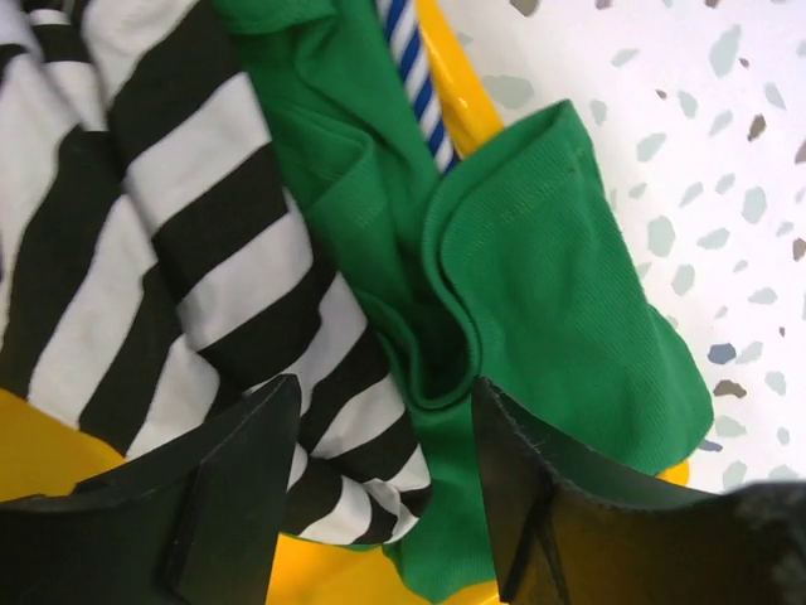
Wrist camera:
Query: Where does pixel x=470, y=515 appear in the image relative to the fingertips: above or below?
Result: below
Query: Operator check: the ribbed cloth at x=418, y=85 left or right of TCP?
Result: right
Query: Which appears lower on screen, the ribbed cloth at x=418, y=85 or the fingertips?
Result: the fingertips
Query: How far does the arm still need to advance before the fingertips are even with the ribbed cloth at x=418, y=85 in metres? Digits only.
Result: 0.075
